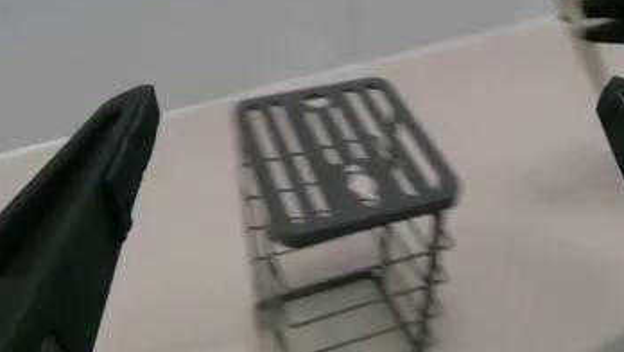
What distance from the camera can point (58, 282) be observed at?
85 millimetres

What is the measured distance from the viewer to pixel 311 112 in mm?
408

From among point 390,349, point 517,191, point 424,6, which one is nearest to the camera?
point 390,349

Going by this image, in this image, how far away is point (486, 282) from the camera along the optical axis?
0.55 metres

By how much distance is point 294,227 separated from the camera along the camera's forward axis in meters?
0.32

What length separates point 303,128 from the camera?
0.39 meters

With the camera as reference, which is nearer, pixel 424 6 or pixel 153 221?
pixel 153 221

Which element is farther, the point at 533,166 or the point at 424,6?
the point at 424,6

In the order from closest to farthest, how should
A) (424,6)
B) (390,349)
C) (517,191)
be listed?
(390,349)
(517,191)
(424,6)

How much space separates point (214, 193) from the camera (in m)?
0.69

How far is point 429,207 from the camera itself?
1.114 ft

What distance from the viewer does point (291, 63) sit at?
0.90 metres

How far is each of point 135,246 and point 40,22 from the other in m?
0.31

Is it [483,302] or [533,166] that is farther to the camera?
[533,166]

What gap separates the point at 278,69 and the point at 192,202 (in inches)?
12.05

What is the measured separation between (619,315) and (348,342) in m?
0.24

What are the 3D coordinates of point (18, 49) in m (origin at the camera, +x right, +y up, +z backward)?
(-0.352, 0.153, -0.712)

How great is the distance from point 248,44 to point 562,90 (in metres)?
0.49

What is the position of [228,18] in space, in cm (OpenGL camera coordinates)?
(-11.7, 22.1, -82.0)

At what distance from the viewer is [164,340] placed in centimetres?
50.9

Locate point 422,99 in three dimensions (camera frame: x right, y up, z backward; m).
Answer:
(0.166, 0.115, -0.876)

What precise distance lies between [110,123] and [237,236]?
513mm

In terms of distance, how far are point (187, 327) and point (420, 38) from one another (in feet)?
2.23
